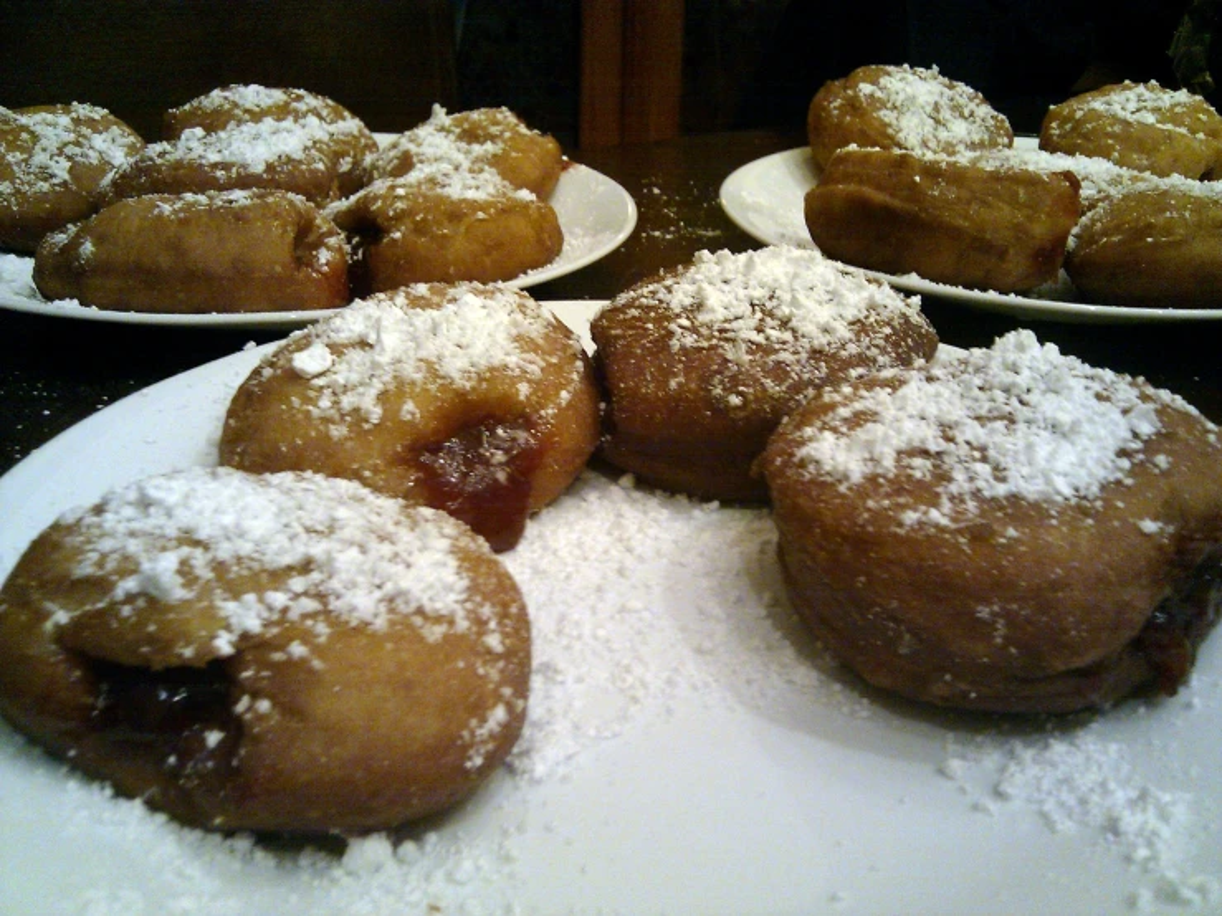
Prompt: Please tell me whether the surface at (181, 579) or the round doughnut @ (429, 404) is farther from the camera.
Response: The round doughnut @ (429, 404).

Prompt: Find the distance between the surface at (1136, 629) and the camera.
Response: About 219 millimeters.

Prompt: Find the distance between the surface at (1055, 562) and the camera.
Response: About 214 millimeters.

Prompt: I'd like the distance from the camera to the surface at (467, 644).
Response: About 210 millimeters.

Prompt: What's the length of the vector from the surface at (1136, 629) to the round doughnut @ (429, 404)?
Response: About 139 millimeters.

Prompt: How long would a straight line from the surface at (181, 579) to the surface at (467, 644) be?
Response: About 47 millimeters.

